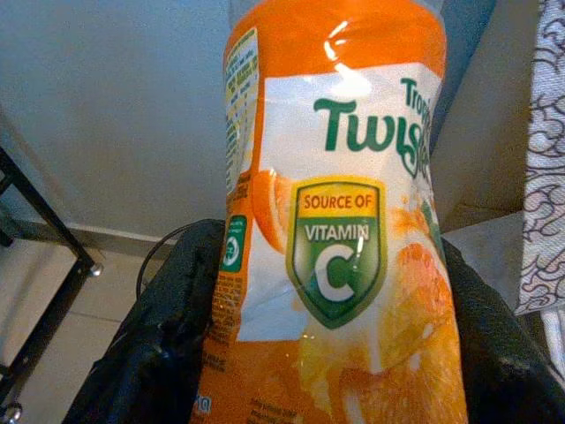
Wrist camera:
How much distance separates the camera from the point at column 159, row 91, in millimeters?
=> approximately 551 mm
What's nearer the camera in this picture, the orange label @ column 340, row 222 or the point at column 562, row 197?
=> the orange label @ column 340, row 222
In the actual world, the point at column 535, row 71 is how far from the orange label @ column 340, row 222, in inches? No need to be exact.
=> approximately 8 in
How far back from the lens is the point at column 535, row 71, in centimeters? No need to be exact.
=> approximately 20 cm
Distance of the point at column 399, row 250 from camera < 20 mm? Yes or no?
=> no
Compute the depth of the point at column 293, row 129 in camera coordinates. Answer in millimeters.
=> approximately 64 mm
